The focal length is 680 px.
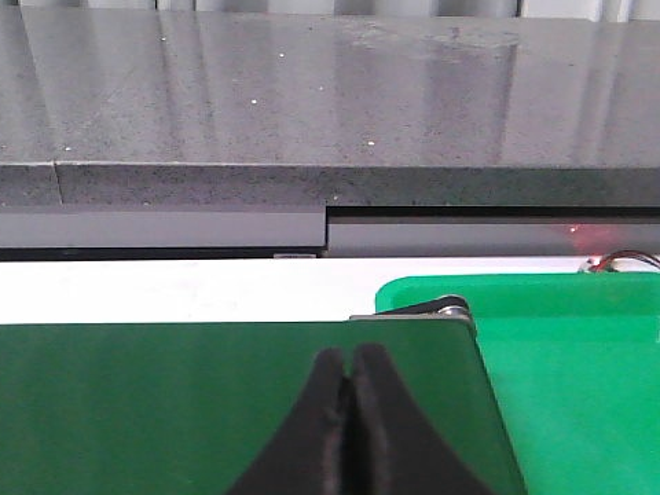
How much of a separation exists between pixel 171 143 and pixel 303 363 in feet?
0.95

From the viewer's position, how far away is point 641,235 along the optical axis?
61.6 centimetres

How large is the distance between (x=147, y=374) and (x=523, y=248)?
0.38m

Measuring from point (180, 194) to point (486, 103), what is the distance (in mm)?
343

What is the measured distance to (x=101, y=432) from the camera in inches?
13.42

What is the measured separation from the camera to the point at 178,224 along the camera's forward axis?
0.59 metres

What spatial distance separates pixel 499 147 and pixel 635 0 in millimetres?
686

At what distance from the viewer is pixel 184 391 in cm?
36.7

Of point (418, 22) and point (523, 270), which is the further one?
point (418, 22)

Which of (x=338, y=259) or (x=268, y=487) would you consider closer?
(x=268, y=487)

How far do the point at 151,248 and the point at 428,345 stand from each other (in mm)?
307

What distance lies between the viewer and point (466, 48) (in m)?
0.92

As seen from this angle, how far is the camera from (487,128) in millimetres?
652

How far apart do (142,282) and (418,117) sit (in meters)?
0.31

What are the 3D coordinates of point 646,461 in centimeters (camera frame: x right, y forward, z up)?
(19.1, 41.2, -12.8)

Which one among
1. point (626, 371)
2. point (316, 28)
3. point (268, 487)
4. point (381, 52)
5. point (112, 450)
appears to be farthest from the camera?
point (316, 28)

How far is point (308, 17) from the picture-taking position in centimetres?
105.6

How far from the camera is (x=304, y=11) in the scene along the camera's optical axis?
1.08 metres

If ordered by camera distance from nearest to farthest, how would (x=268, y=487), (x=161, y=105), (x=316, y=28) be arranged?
(x=268, y=487) → (x=161, y=105) → (x=316, y=28)

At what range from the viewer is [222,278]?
581mm

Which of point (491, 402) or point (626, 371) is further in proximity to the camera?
point (626, 371)

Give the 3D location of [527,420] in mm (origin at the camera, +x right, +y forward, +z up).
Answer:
(128, 443, -111)

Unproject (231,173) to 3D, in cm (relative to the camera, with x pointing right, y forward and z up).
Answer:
(-8.2, 56.5, 6.1)
